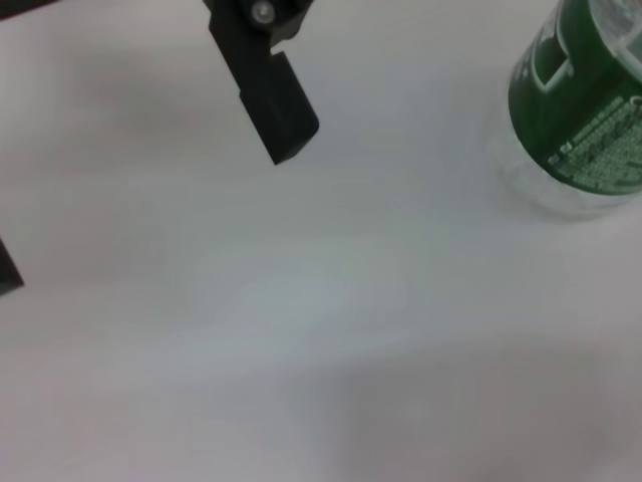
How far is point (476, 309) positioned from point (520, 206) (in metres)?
0.041

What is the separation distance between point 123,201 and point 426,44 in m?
0.123

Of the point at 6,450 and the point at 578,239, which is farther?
the point at 578,239

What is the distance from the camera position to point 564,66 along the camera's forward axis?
0.513 feet

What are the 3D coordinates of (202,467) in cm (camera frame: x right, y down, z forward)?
(-3.8, 6.8, 18.6)

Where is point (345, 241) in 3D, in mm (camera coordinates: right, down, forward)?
(6, 0, 206)

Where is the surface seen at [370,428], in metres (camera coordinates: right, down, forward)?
(0.014, 0.058, 0.192)

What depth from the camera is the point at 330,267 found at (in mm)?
204

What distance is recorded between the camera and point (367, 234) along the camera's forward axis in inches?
8.18

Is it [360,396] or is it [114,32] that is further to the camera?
[114,32]

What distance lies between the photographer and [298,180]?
0.692ft

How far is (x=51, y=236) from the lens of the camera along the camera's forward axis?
0.200 metres

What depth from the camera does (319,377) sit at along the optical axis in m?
0.195

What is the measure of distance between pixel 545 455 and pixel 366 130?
0.123 meters

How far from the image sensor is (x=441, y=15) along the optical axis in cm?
23.2

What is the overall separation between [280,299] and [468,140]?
0.292ft

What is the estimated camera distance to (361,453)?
7.46 inches

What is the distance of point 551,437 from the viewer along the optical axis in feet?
0.639

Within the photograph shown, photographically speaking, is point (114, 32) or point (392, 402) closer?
point (392, 402)

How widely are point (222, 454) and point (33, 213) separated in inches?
3.92

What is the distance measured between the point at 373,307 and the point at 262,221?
4.8 centimetres
